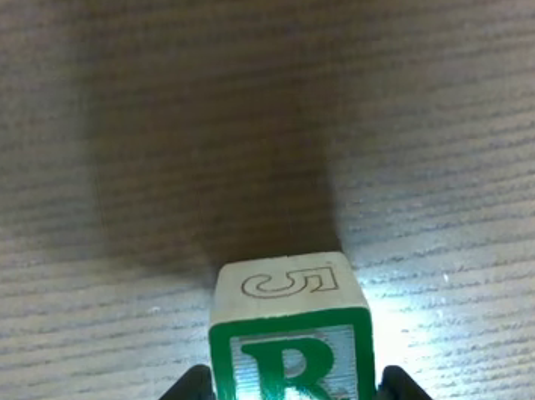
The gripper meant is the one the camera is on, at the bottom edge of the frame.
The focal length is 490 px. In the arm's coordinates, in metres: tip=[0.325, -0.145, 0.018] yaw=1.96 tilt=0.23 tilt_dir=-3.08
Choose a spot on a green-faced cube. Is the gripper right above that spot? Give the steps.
Green-faced cube: pixel (292, 350)
Where the gripper would land: (286, 394)
Gap right in the picture ≈ 0.001 m
Gap up in the picture ≈ 0.010 m
Picture right, in the arm's axes = (cos(yaw), sin(yaw)) = (cos(1.96), sin(1.96)) = (-0.379, 0.925)
Picture up, in the arm's axes = (-sin(yaw), cos(yaw)) = (-0.925, -0.379)
Move = gap right × picture right + gap up × picture up = 0.001 × (-0.379, 0.925) + 0.010 × (-0.925, -0.379) = (-0.010, -0.003) m
Goal = tip + move = (0.325, -0.145) + (-0.010, -0.003) = (0.315, -0.148) m
Distance to move = √((-0.010)² + (-0.003)²) = 0.010 m
Lined up (within 0.02 m)? 0.010 < 0.02, so yes
